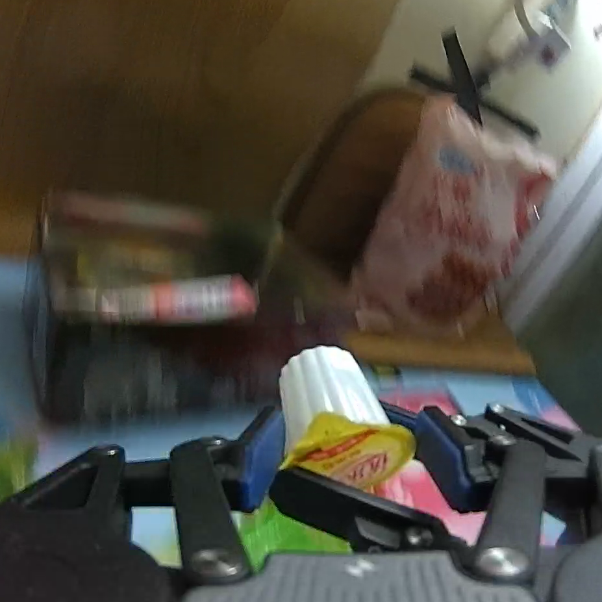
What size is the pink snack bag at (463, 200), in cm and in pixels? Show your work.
True span ≈ 21.7 cm
Opposite edges: (409, 328), (493, 132)
Span in the image = √((493 − 409)² + (328 − 132)²) = 213 px
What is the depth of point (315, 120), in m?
0.40
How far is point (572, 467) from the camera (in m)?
0.09
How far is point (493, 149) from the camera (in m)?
0.44
